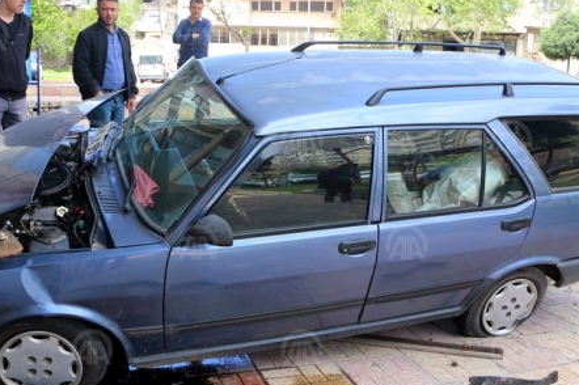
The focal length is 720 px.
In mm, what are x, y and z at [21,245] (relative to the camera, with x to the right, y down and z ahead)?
(-1310, 259, 3489)

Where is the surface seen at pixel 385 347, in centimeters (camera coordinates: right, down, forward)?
(59, 95, 442)

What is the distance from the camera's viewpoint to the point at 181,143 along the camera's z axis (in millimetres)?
3977

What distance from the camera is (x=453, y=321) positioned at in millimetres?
4638

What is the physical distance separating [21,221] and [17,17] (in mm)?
3232

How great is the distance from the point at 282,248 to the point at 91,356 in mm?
1074

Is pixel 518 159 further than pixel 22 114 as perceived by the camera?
No

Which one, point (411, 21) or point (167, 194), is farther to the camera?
point (411, 21)

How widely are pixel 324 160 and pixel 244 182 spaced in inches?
18.0

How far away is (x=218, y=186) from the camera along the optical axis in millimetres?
3498

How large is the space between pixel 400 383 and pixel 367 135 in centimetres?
138

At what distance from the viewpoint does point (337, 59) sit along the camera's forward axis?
462cm

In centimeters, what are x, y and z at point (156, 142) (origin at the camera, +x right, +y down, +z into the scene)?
(-77, -29, 415)

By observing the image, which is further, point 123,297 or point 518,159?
point 518,159

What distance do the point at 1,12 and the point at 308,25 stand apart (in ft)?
161

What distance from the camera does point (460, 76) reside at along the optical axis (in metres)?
4.42

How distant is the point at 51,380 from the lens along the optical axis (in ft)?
11.5

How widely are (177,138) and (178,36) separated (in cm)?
529

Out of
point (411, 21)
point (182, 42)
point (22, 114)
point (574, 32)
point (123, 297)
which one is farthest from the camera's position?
point (574, 32)

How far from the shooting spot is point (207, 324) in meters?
3.58

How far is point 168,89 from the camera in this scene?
4654 mm

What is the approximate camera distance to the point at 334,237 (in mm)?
3721

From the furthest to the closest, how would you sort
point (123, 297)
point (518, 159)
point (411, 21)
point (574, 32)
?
point (574, 32), point (411, 21), point (518, 159), point (123, 297)
